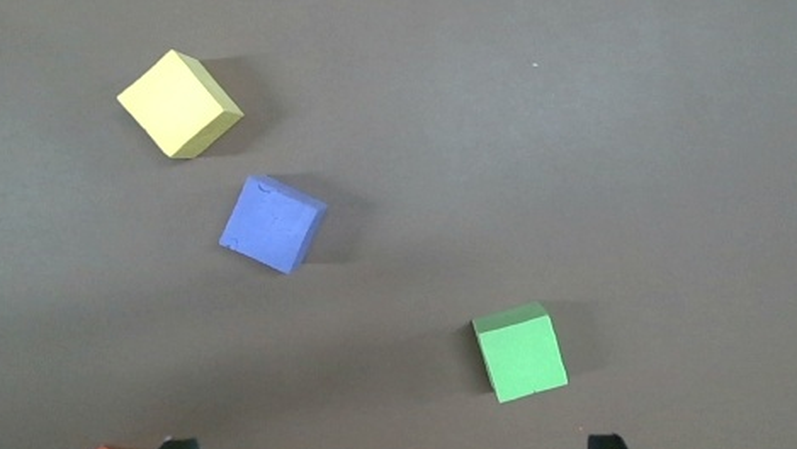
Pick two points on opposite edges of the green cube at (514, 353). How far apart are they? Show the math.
Physical size ≈ 6.1 cm
Edge pixels: (484, 362), (557, 341)
Size in pixels = √((557 − 484)² + (362 − 341)²) = 76 px
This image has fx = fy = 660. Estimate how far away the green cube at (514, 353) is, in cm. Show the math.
Depth = focal length × physical size / size in pixels = 660 × 6.1 / 76 = 53.0 cm
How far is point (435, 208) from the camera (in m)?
0.580
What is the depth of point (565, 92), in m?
0.575
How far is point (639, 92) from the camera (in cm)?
57.5
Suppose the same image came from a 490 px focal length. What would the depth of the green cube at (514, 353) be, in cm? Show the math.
Depth = focal length × physical size / size in pixels = 490 × 6.1 / 76 = 39.3 cm
